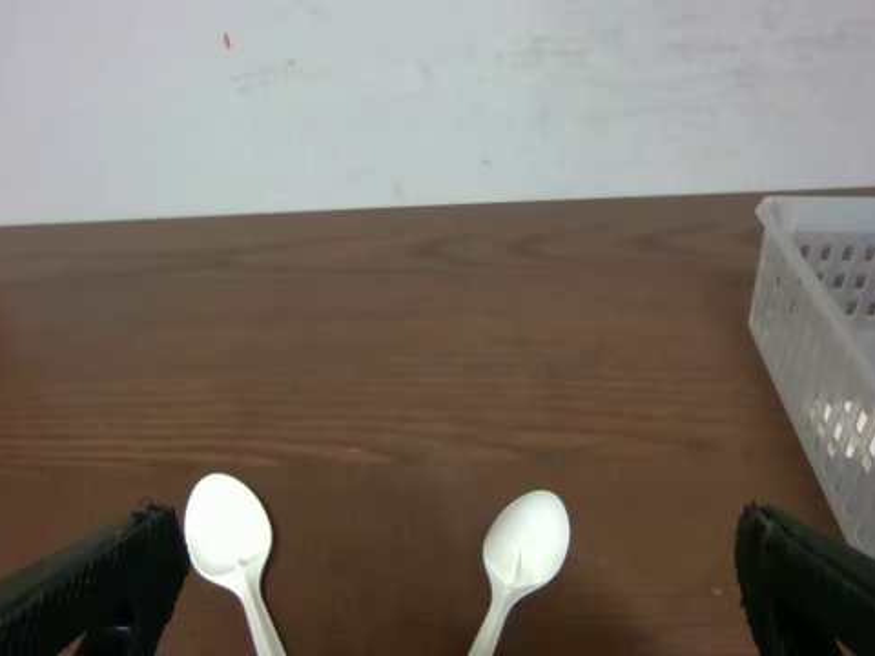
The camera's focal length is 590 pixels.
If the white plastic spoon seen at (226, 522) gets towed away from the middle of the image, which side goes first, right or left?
left
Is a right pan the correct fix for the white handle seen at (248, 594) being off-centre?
no
